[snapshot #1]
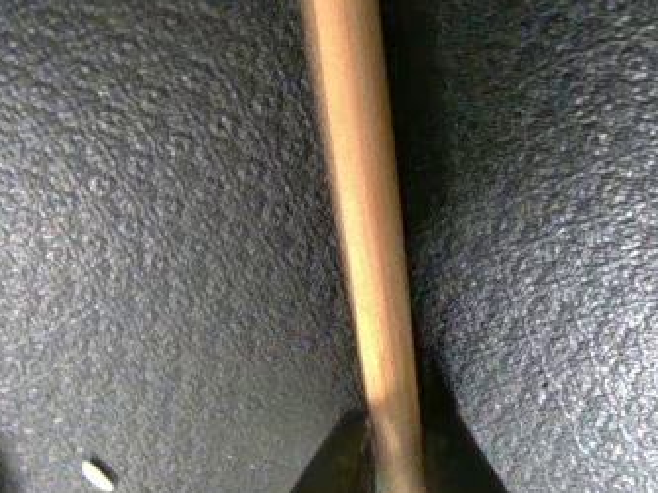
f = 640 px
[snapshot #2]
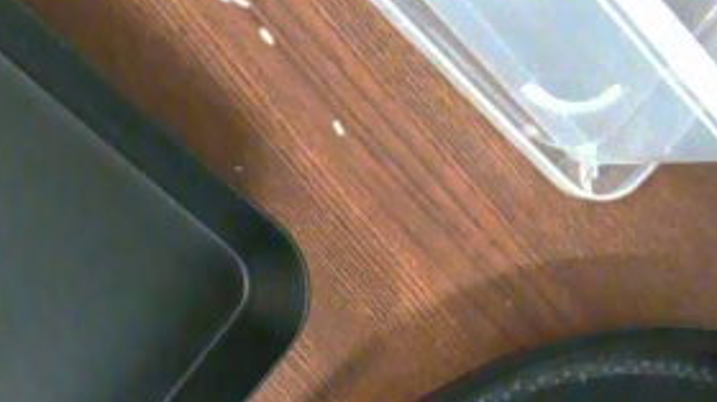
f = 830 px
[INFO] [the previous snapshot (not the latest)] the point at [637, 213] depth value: 0.075 metres
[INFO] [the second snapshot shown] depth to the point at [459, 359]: 0.304 metres
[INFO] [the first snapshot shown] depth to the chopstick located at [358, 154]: 0.077 metres
